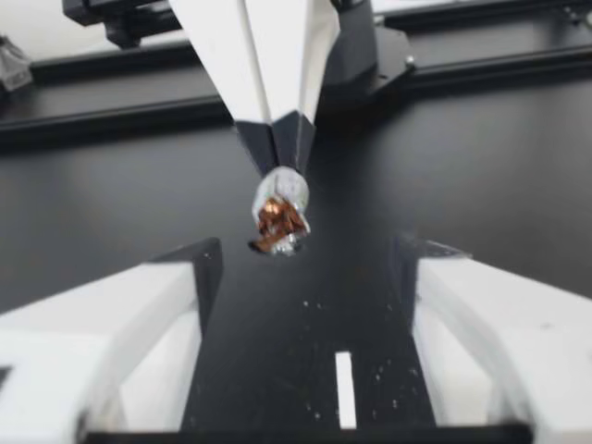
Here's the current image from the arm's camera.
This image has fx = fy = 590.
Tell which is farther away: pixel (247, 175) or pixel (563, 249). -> Pixel (247, 175)
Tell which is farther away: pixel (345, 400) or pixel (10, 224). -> Pixel (10, 224)
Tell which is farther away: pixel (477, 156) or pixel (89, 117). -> Pixel (89, 117)
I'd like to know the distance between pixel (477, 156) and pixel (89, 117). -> 419 millimeters
